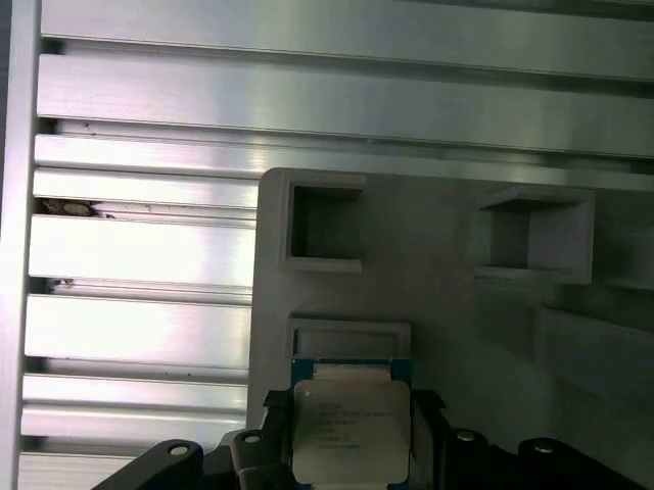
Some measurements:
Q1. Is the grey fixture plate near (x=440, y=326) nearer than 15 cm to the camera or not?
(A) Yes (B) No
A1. B

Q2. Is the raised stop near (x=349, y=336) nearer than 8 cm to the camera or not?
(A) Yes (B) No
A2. B

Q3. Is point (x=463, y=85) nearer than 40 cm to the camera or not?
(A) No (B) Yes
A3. B

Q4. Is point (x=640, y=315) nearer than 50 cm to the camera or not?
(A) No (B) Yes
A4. B

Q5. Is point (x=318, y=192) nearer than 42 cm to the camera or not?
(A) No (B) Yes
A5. B

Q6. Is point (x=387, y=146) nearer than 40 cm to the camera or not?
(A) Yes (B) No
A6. A

